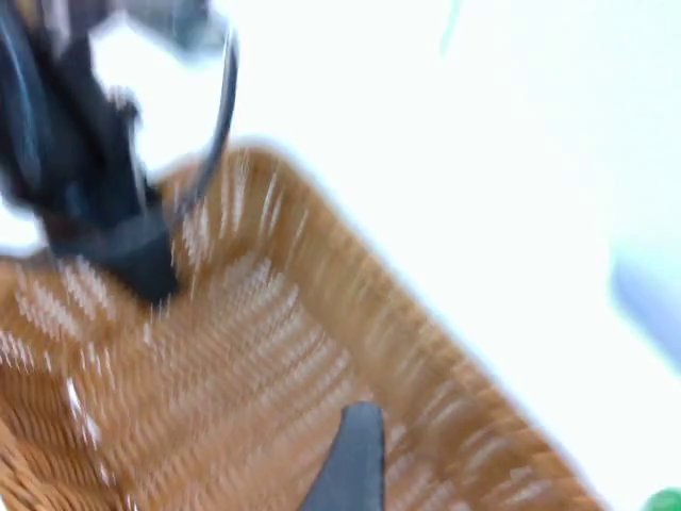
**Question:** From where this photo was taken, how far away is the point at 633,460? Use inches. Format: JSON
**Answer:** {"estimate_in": 20.3}

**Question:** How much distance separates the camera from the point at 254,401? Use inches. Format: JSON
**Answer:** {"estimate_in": 19.9}

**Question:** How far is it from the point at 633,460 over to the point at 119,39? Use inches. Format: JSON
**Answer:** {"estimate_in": 24.5}

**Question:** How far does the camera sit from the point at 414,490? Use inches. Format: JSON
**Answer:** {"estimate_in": 18.5}

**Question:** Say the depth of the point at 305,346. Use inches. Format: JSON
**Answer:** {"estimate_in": 21.0}

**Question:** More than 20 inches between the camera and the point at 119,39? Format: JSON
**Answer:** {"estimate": true}

